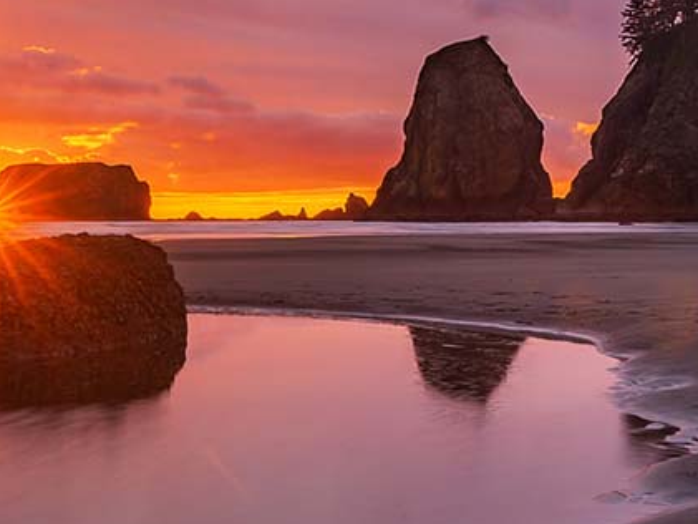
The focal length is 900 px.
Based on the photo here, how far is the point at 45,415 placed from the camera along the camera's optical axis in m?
7.11

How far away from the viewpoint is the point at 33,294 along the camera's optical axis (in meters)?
9.72

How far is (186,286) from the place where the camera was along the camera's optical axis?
19.5m

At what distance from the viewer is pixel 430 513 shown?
4.88 meters

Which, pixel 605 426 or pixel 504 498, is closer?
pixel 504 498

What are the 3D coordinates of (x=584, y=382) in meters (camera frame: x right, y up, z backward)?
(2.19, -1.14, -8.88)

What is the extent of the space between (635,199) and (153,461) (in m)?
78.7

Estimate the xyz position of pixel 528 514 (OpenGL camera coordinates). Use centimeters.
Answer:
(92, -133, -491)

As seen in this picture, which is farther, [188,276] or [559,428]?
[188,276]

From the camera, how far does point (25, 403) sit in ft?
24.7

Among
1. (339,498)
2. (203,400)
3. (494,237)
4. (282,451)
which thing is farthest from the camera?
(494,237)

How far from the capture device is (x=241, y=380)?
8881 mm

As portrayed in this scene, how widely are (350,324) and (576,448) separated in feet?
24.6

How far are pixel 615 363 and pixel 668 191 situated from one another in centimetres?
7300

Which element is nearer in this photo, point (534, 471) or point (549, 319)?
point (534, 471)

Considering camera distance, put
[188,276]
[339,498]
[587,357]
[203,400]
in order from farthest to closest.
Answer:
[188,276]
[587,357]
[203,400]
[339,498]

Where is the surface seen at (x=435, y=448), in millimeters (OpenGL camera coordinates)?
(568, -1276, -6296)

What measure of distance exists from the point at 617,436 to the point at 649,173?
76821 mm

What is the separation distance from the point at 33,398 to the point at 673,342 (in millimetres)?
7206

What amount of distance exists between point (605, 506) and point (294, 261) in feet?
73.5

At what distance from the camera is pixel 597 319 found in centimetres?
1341

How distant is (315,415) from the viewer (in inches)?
287

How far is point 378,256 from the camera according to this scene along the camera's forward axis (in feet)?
96.5
